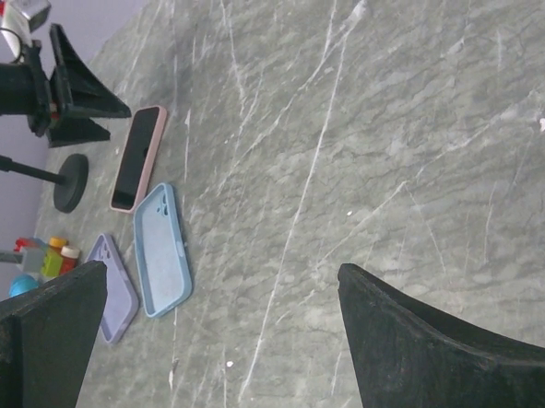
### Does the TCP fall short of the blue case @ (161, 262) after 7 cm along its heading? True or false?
True.

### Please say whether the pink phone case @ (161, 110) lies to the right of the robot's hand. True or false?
False.

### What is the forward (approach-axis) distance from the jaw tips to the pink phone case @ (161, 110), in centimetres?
37.7

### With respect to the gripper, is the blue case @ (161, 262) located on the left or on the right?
left

